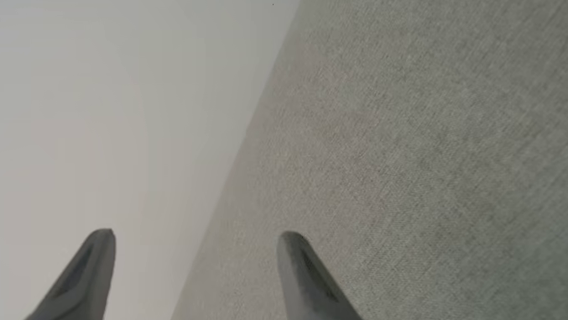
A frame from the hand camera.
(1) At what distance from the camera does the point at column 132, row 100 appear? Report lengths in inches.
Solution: 22.0
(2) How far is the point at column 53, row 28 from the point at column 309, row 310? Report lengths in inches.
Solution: 20.8
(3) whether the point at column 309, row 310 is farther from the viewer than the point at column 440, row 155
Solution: No.
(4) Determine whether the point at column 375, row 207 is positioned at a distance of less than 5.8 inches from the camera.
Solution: No.
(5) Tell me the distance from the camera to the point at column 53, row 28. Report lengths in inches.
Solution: 18.8
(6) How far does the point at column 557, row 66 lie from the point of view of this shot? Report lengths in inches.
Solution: 5.7
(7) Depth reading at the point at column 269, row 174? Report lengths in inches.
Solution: 12.4
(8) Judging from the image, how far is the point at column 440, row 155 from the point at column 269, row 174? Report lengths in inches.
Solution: 6.0
